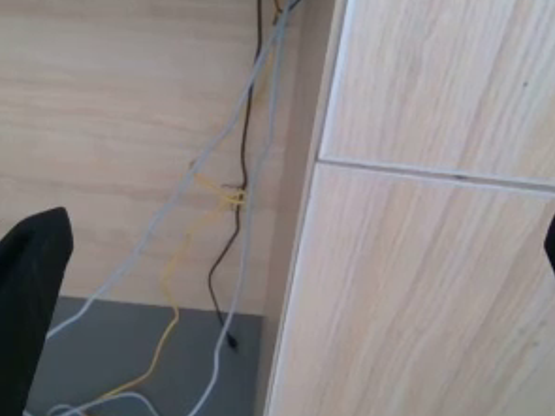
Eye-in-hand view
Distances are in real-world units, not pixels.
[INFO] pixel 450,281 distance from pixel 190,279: 795 millimetres
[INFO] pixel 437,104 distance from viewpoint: 363 millimetres
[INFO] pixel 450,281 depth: 462 millimetres
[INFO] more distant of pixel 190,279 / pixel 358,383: Pixel 190,279
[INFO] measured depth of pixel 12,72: 921 millimetres
